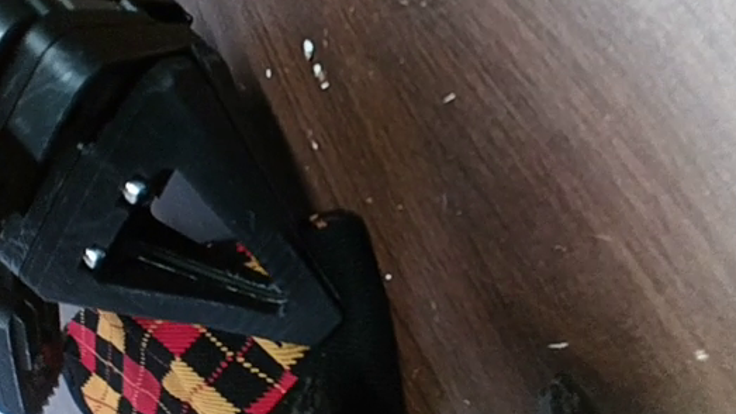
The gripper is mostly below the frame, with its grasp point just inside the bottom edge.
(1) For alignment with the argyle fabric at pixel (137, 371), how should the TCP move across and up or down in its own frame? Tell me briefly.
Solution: It's 13.4 cm to the left and 7.4 cm down.
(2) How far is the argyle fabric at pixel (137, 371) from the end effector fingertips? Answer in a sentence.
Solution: The gap from the gripper tips to the argyle fabric at pixel (137, 371) is around 16.2 cm.
